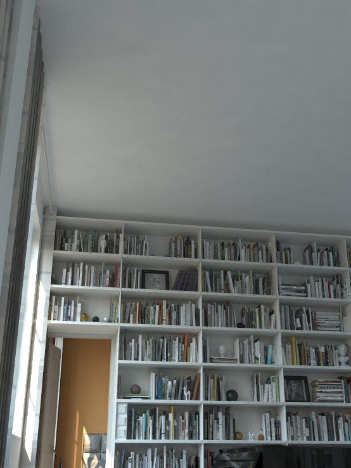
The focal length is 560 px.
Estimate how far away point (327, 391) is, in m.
5.942
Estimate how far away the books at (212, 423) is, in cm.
562.1
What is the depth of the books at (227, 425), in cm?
564.6
